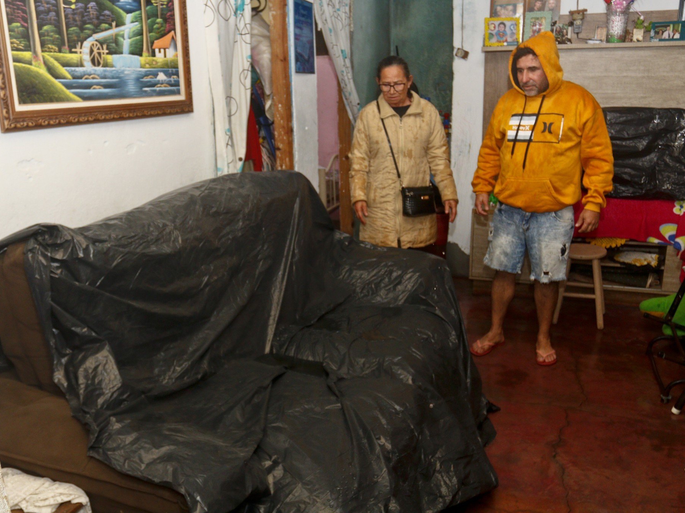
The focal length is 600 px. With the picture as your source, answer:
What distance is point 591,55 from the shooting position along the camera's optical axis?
371 cm

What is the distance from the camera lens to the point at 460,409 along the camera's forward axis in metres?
2.12

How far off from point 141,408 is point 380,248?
147 centimetres

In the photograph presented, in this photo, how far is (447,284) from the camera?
258 cm

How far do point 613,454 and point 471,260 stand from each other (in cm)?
193

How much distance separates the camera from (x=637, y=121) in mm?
3556

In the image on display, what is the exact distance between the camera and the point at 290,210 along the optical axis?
2513 millimetres

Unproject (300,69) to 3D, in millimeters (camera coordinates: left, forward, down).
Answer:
(224, 3269, -1012)

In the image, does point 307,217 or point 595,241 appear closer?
point 307,217

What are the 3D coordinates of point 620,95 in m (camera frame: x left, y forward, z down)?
(-1.73, 3.72, -1.00)

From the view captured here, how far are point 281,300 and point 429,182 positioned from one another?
4.03 ft

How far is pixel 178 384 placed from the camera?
1.80 meters

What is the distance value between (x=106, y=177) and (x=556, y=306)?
8.54 ft

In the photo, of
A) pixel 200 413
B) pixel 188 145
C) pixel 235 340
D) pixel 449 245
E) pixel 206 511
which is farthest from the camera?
pixel 449 245

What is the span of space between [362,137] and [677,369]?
1963 mm

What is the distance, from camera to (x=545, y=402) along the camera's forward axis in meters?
2.70

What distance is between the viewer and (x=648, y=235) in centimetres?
363

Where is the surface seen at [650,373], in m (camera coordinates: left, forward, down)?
(-1.51, 2.95, 0.58)

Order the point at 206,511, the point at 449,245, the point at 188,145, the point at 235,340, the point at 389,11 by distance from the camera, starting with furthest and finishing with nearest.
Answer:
1. the point at 389,11
2. the point at 449,245
3. the point at 188,145
4. the point at 235,340
5. the point at 206,511

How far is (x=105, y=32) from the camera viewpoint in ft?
6.57

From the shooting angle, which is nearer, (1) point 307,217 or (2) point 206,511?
(2) point 206,511

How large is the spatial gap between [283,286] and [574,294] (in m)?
2.09

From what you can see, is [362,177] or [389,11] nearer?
[362,177]
